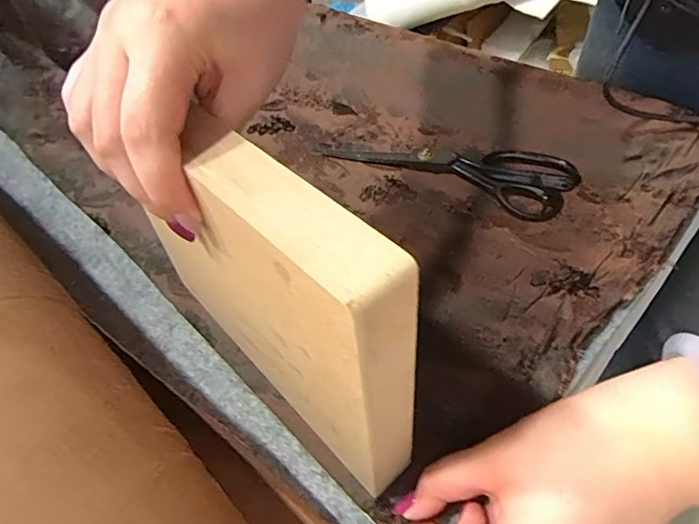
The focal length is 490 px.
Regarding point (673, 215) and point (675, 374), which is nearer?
point (675, 374)

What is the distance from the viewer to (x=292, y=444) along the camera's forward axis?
12.18 inches

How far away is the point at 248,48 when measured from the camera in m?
0.225

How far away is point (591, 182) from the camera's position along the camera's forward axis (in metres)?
0.436

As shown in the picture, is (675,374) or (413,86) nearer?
(675,374)

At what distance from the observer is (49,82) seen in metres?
0.649

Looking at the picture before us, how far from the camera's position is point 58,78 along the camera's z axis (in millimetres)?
656

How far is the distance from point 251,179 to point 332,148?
1.090 ft

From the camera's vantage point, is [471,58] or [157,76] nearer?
[157,76]

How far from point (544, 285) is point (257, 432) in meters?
0.230

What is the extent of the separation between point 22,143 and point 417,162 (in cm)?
45.1

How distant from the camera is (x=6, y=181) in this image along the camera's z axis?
1.712 ft

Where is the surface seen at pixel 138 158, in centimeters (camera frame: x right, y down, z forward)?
(-8.4, -4.1, 19.6)

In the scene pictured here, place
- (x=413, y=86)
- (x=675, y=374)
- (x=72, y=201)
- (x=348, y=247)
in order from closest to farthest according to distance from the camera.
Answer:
1. (x=348, y=247)
2. (x=675, y=374)
3. (x=72, y=201)
4. (x=413, y=86)

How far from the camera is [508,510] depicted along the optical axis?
22.2 cm

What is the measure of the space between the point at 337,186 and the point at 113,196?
0.224 m

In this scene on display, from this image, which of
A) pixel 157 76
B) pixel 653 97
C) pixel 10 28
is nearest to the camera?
pixel 157 76

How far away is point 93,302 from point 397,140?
0.323 meters

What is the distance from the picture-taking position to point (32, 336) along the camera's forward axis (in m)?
0.260

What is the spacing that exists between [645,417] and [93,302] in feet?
1.260

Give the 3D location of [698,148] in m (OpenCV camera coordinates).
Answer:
(0.286, -0.093, 0.402)

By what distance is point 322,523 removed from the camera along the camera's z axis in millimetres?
272

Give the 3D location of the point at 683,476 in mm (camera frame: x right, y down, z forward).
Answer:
(145, 93, 214)
